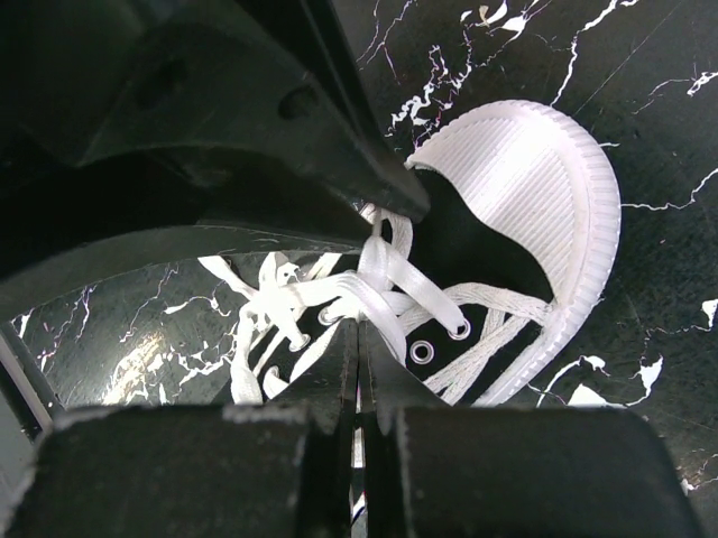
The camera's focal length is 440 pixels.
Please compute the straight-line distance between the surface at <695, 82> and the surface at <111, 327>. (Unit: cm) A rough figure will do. 34
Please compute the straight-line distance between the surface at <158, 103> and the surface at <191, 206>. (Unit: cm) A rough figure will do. 4
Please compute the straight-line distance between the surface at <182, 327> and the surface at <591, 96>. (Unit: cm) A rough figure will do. 25
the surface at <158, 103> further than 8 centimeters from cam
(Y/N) N
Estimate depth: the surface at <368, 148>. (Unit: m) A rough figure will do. 0.11
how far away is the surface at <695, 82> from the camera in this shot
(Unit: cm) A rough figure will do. 17
